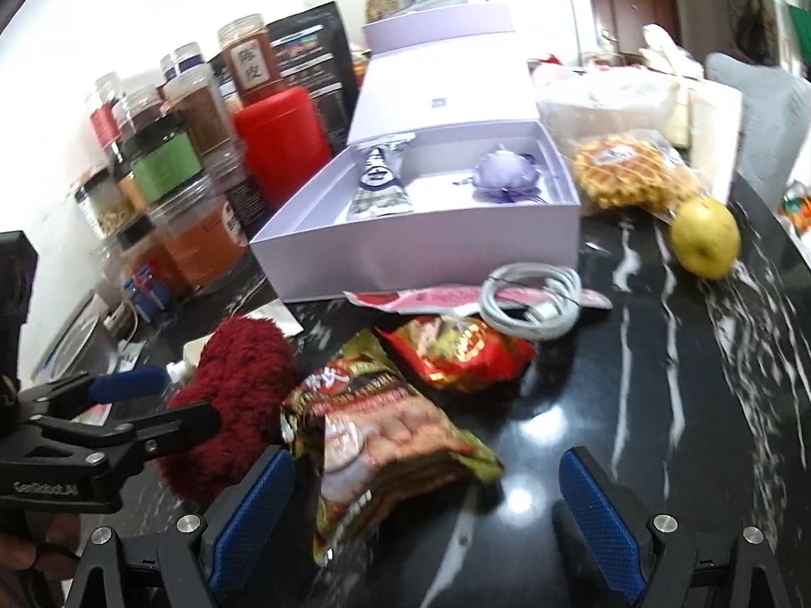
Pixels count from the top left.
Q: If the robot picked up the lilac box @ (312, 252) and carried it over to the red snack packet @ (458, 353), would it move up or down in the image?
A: down
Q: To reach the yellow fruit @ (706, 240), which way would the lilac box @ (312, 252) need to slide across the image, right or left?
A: right
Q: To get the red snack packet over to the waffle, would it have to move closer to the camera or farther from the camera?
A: farther
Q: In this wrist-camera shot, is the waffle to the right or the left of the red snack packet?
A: right
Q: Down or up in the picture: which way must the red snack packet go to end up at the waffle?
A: up
